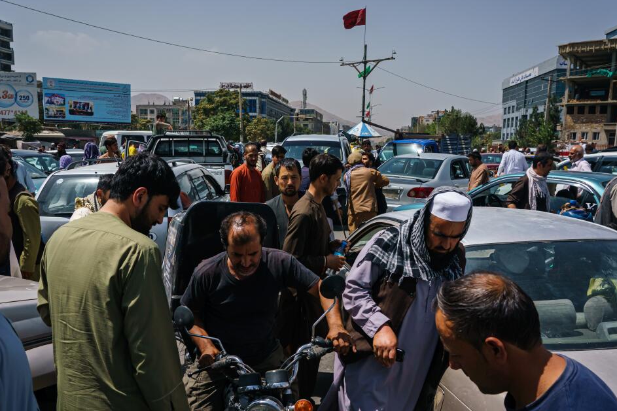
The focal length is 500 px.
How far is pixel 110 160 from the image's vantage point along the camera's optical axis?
9.73 meters

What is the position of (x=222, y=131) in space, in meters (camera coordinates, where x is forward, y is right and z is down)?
(66.66, -11.29, -9.70)

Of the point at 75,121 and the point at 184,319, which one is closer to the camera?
the point at 184,319

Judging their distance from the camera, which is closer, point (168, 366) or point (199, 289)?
point (168, 366)

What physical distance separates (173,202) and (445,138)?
81.2ft

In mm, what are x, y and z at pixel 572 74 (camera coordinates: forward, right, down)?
(73982, 38185, -18866)

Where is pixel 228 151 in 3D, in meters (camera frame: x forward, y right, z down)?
(13.81, -2.18, -1.48)

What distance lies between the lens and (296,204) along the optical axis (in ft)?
13.4

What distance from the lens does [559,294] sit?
276 cm

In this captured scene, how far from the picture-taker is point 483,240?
117 inches

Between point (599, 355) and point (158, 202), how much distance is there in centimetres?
213

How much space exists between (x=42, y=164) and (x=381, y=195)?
40.9 feet

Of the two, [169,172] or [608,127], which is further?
[608,127]

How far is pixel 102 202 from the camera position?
259cm

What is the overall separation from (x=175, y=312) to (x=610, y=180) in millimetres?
6212

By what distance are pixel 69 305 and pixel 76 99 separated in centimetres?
5613

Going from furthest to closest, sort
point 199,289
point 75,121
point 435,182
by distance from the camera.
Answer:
point 75,121
point 435,182
point 199,289

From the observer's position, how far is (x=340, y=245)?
4.36m

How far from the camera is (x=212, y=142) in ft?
44.3

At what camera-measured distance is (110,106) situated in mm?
53613

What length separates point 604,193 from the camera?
20.0 ft

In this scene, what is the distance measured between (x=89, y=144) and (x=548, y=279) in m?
12.5

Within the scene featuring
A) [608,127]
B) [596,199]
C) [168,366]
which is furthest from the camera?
[608,127]
